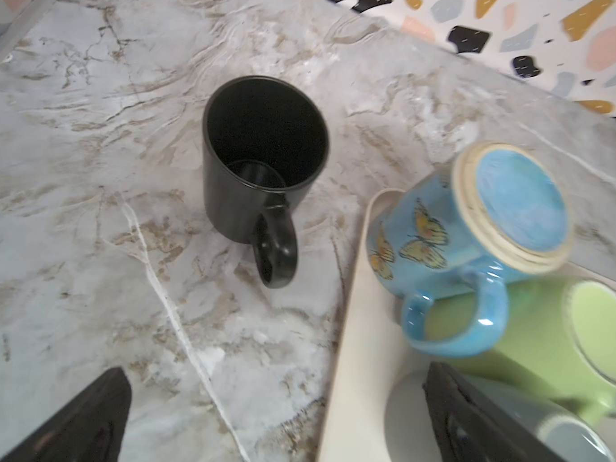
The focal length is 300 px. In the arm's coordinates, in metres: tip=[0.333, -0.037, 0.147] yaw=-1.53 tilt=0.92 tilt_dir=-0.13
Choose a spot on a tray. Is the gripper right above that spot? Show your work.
Tray: pixel (348, 326)
Where the gripper would land: (236, 368)
Offset right in the picture ~ 0.086 m
Offset up in the picture ~ 0.028 m
Picture right, in the arm's axes = (cos(yaw), sin(yaw)) = (cos(-1.53), sin(-1.53)) = (0.041, -0.999)
Picture up, in the arm's axes = (-sin(yaw), cos(yaw)) = (0.999, 0.041)
Move = offset right * picture right + offset up * picture up = 0.086 * (0.041, -0.999) + 0.028 * (0.999, 0.041) = (0.031, -0.085) m
Target = tip + move = (0.333, -0.037) + (0.031, -0.085) = (0.364, -0.122) m
Length of the move = sqrt(0.031**2 + (-0.085)**2) = 0.090 m
Lined up (within 0.02 m)? 0.090 >= 0.02, so no
